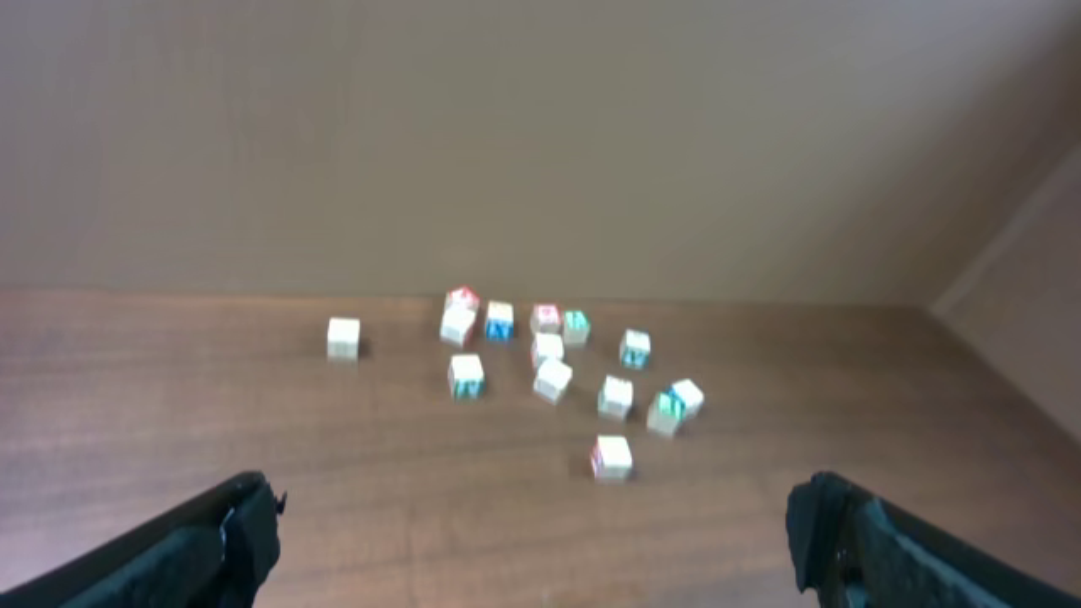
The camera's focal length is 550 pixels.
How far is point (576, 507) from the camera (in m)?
0.506
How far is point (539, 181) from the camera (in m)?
0.626
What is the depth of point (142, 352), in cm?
53.1
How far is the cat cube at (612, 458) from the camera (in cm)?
53.8
